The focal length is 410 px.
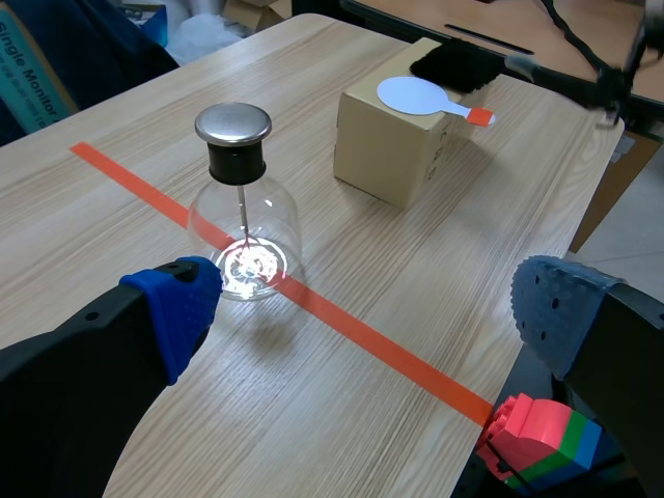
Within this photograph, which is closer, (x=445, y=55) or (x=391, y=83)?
(x=391, y=83)

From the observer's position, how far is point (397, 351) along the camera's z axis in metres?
0.34

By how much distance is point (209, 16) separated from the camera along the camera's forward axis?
2315 mm

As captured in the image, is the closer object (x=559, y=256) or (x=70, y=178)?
(x=559, y=256)

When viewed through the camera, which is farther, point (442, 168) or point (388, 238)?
point (442, 168)

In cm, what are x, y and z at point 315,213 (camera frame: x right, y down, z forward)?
(-2.1, -4.8, 43.5)

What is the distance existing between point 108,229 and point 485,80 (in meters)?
0.41

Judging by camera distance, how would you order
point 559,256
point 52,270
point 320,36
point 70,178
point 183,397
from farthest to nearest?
1. point 320,36
2. point 70,178
3. point 559,256
4. point 52,270
5. point 183,397

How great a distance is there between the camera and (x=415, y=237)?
42.0 centimetres

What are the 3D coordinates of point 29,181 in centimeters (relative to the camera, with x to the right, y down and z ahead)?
(-33.7, -8.5, 44.5)

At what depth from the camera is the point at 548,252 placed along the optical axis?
1.360 ft

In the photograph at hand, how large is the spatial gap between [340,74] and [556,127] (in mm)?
325

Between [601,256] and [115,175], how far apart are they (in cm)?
154.7

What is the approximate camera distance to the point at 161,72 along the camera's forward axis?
715 millimetres

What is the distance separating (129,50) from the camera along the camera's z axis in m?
0.65

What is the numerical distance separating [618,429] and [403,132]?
33.5cm

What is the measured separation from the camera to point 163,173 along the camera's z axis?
18.24 inches

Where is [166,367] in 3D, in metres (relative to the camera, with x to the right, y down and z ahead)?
(-0.040, 0.026, 0.097)

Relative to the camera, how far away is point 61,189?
43.9 cm

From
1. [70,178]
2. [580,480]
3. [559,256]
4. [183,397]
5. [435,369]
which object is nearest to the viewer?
[580,480]

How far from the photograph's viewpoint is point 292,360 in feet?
1.07

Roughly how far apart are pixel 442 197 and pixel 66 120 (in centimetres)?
48.3

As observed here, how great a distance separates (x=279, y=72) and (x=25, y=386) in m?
0.65
